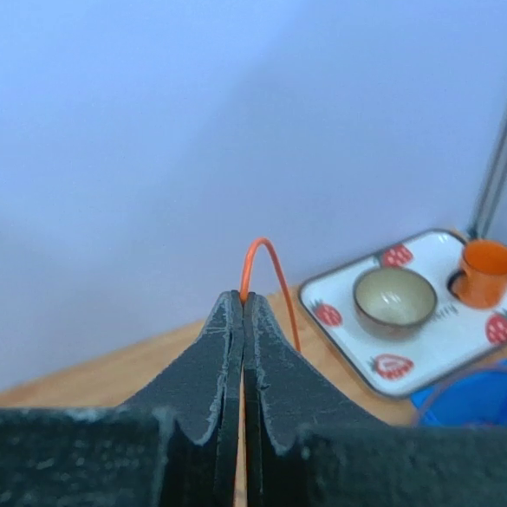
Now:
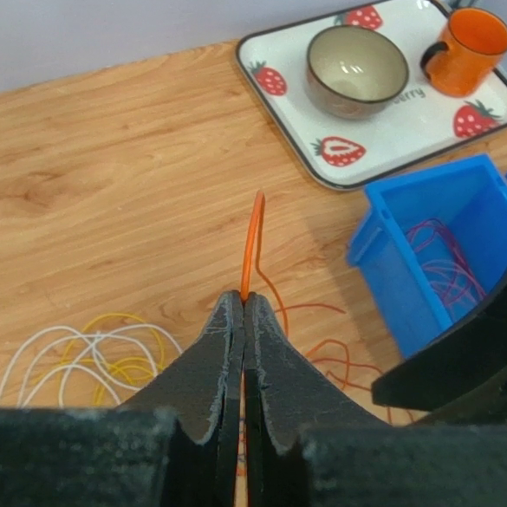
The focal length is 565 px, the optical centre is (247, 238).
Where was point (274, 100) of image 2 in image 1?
[332, 330]
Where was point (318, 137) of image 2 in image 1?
[372, 356]
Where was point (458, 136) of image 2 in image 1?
[491, 342]
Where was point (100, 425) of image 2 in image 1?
on the gripper
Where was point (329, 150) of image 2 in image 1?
[383, 366]
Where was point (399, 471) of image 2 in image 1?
on the gripper
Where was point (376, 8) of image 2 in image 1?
[406, 245]
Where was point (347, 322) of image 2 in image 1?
out of view
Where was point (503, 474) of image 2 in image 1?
on the gripper
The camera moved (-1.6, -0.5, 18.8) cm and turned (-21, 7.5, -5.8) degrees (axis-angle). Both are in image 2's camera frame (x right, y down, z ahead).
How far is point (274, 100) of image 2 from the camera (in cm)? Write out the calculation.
Match in image 1: (332, 330)
Lens distortion: small
Without the rotation = (332, 330) rotated by (21, -7.5, 5.8) degrees = (258, 125)
Shift in y = 125 - 100 = 25 px
Pixels from centre = 125 - 238 = -113 px
Depth = (focal length * move down - pixels from centre * move ahead) / shift = (565 * (-0.5) - (-113) * 18.8) / 25 = (-282.5 - (-2124.4)) / 25 = 1841.9 / 25 = 73.7 cm
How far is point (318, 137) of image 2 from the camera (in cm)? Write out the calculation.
Match in image 1: (372, 356)
Lens distortion: small
Without the rotation = (372, 356) rotated by (21, -7.5, 5.8) degrees = (293, 154)
Shift in x = 293 - 318 = -25 px
Pixels from centre = 293 - 247 = 46 px
Depth = (focal length * move right - pixels from centre * move ahead) / shift = (565 * (-1.6) - 46 * 18.8) / (-25) = (-904 - 864.8) / (-25) = -1768.8 / (-25) = 70.8 cm
